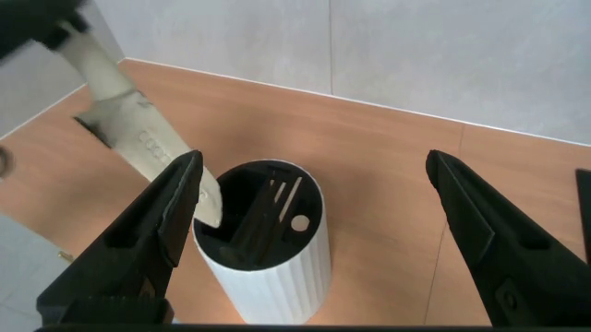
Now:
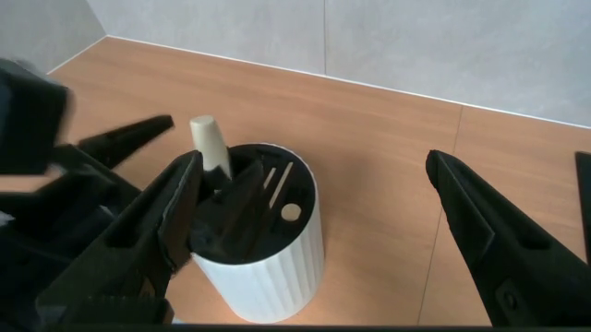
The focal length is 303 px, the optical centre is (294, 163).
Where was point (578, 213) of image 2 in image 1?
[580, 229]
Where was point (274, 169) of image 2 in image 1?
[284, 183]
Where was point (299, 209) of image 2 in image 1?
[307, 220]
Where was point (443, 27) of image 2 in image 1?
[444, 50]
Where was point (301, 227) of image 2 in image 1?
[309, 236]
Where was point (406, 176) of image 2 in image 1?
[410, 192]
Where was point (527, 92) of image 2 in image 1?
[527, 112]
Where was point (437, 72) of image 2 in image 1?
[439, 92]
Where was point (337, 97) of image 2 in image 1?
[344, 115]
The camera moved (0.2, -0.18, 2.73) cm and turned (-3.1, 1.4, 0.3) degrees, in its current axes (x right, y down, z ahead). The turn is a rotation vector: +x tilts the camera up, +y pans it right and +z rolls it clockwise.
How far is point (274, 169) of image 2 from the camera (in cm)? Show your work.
Match in image 1: (284, 183)
Lens distortion: small
Without the rotation = (284, 183) rotated by (3.1, -1.4, -0.3) degrees = (277, 167)
Shift in x = 277 - 274 = 3 px, too small to triangulate
Estimated depth ≈ 33.8 cm
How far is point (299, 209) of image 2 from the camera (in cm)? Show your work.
Match in image 1: (307, 220)
Lens distortion: small
Without the rotation = (307, 220) rotated by (3.1, -1.4, -0.3) degrees = (300, 203)
Shift in y = 203 - 209 = -6 px, too small to triangulate
Estimated depth ≈ 30.4 cm
